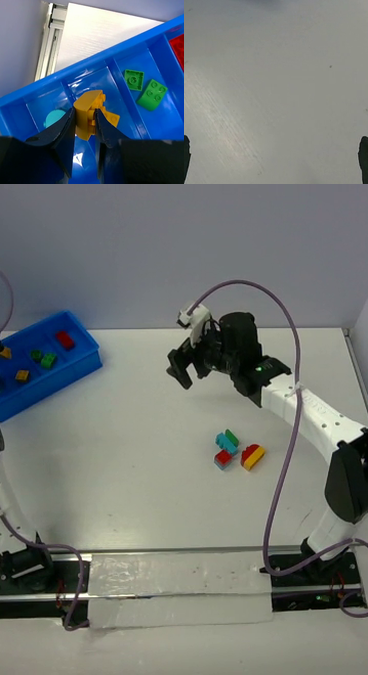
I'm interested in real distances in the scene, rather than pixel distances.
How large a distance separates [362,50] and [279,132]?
181 mm

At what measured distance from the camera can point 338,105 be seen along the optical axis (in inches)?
16.33

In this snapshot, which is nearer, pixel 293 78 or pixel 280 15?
pixel 293 78

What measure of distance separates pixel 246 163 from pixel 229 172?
0.023 m

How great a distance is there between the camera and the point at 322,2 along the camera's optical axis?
47.8cm

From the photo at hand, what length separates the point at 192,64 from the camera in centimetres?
42.0

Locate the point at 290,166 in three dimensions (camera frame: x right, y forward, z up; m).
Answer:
(0.018, 0.377, -0.096)

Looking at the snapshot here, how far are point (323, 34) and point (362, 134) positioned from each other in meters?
0.161

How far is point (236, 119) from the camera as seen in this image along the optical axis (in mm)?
395

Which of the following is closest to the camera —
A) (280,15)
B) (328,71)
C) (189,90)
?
(189,90)

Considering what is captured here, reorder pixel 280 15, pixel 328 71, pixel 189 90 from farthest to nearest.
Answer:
pixel 280 15 → pixel 328 71 → pixel 189 90

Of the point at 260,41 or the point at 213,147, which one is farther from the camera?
the point at 260,41

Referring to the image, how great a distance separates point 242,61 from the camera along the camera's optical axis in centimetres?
42.8

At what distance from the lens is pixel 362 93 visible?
16.70 inches

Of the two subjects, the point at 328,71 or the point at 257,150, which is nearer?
the point at 257,150

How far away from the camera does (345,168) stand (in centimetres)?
38.2

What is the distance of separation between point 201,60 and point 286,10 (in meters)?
0.151

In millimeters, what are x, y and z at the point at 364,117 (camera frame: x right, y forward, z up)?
(123, 411, -36)

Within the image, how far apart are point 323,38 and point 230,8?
0.483 feet

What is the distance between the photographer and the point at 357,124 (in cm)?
40.6

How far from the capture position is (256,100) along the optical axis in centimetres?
40.7

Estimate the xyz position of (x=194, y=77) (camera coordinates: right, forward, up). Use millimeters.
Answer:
(-111, 413, 20)

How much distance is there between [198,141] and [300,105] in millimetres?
144
